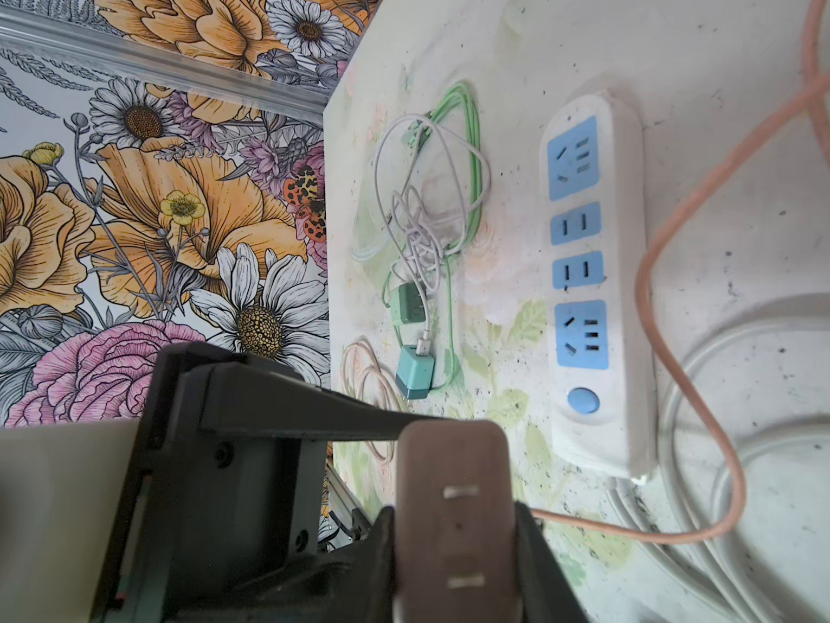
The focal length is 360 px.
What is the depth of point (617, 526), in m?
0.218
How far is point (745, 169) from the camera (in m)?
0.160
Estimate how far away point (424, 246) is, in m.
0.348
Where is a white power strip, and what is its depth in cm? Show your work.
Position in the image: (600, 357)
Edge pixels: (547, 288), (632, 284)
Apparent span = √((632 - 547)² + (288 - 284)²) = 85 px
Physical span ≈ 4.8 cm
Distance = focal length · physical span / apparent span = 360 · 4.8 / 85 = 20.3 cm
